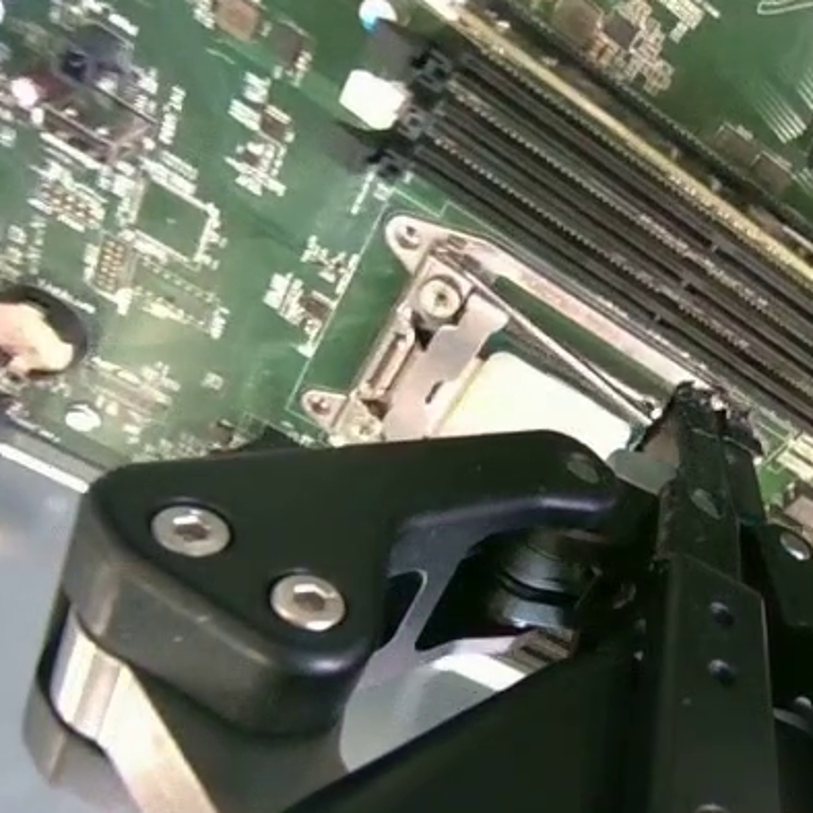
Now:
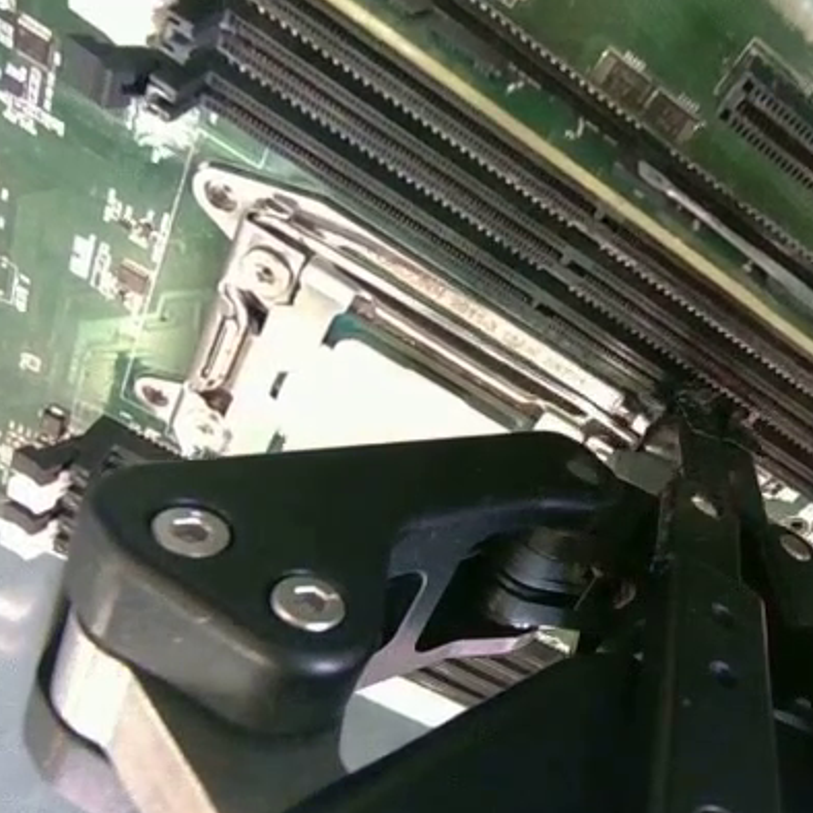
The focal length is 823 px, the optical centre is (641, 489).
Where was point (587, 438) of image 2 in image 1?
hidden
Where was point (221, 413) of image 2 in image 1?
[379, 418]
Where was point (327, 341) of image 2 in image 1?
[481, 354]
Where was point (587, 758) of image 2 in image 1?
on the gripper
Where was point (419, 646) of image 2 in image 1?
on the gripper
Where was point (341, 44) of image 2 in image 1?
[523, 122]
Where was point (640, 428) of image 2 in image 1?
hidden
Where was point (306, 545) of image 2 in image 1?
on the gripper
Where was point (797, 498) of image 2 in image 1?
out of view
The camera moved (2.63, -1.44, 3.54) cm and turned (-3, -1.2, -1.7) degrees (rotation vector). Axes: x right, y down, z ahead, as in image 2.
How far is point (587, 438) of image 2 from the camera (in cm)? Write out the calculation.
Same point in image 1: hidden, so can't triangulate
Depth ≈ 16.0 cm
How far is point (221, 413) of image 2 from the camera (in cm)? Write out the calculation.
Same point in image 1: (379, 418)
Lens distortion: small
Without the rotation = (379, 418) rotated by (3, 1.2, 1.7) degrees = (399, 367)
Parallax in x = 399 - 221 = 178 px
Pixels from centre = 399 - 641 = -242 px
Depth = (focal length * move right - pixels from centre * move ahead) / parallax = (823 * 2.63 - (-242) * 3.54) / 178 = (2164.49 - (-856.68)) / 178 = 3021.17 / 178 = 17.0 cm
